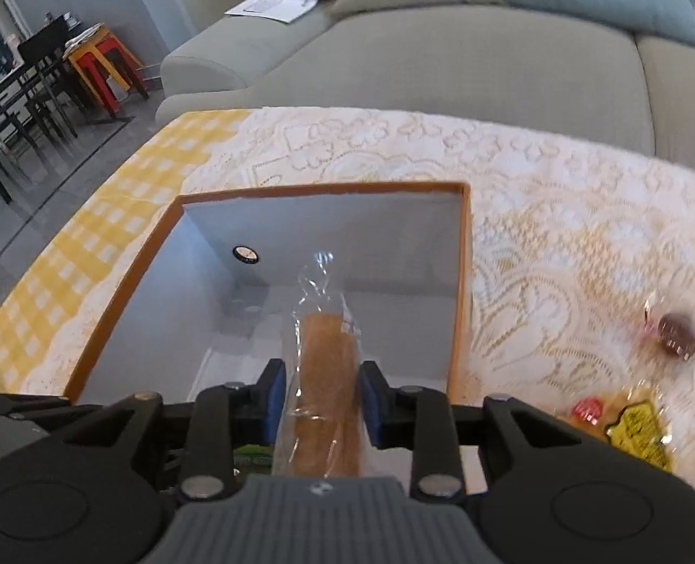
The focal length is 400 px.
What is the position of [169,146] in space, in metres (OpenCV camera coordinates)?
(-0.296, -0.227, 0.605)

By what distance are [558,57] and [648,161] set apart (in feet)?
0.85

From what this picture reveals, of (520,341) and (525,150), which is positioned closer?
(520,341)

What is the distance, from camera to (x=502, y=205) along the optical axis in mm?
342

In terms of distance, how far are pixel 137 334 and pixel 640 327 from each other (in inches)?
14.01

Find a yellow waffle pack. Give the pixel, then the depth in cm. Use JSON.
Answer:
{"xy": [636, 428], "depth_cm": 17.5}

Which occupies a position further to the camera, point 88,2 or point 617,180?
point 88,2

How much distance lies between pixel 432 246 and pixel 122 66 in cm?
254.0

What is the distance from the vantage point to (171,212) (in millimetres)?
270

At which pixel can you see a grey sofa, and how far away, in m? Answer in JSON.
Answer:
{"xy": [464, 45], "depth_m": 0.556}

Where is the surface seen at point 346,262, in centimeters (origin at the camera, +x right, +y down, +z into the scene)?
(-0.1, -1.4, 29.3)

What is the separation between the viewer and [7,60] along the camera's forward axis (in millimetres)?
1781

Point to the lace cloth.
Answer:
(572,234)

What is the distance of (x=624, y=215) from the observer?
0.982ft

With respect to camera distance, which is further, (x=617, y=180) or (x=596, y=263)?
(x=617, y=180)

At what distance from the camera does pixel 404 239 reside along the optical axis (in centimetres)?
25.6

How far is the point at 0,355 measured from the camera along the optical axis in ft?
1.33

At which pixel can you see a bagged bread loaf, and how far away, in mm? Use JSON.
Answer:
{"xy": [329, 385], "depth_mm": 122}

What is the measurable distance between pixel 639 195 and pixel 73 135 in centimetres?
298.9

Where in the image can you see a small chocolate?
[677,334]

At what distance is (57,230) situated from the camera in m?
1.42

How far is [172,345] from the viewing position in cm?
27.9
